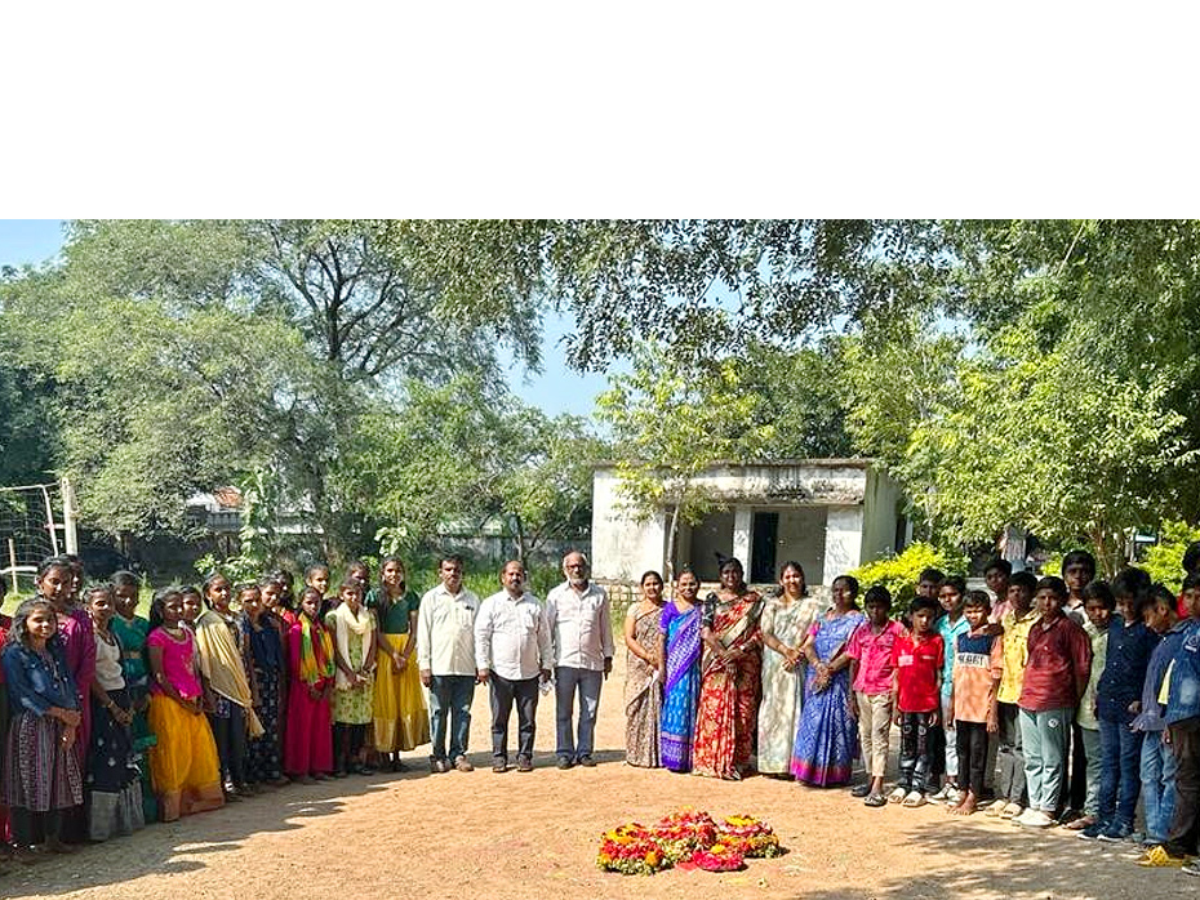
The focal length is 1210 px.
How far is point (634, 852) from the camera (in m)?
4.891
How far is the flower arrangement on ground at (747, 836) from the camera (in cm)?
515.6
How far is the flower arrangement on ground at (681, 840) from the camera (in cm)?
510.2
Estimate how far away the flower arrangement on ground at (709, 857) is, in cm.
492.2
